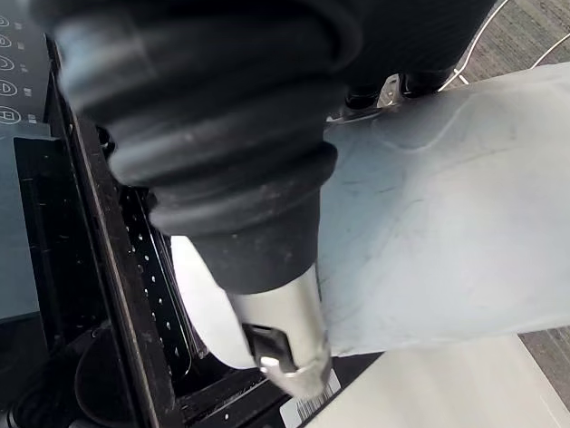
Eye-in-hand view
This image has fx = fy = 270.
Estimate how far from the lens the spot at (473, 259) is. approx. 7.8 cm
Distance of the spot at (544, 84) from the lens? approx. 8.3 cm
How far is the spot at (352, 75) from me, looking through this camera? approx. 8.0 cm
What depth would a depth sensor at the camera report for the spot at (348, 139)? approx. 8.9 cm
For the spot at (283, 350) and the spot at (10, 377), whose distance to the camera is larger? the spot at (10, 377)
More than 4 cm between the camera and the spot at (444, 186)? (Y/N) Y
